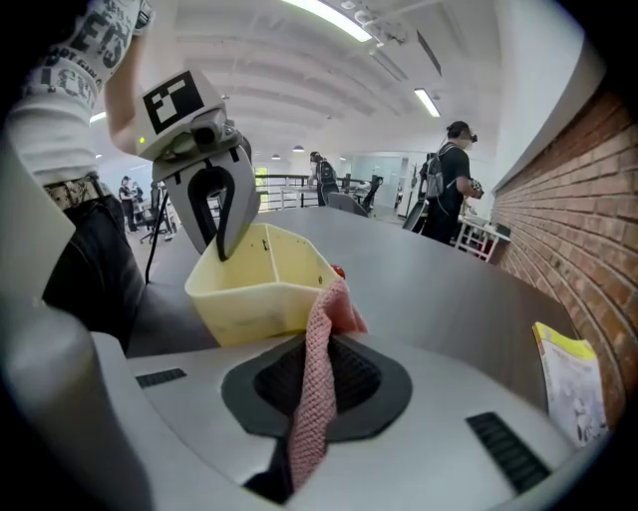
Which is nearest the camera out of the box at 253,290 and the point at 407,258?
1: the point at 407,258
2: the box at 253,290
2

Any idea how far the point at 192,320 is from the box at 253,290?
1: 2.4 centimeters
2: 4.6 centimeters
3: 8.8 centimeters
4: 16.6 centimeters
4

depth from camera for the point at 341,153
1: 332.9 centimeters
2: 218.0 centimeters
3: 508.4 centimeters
3

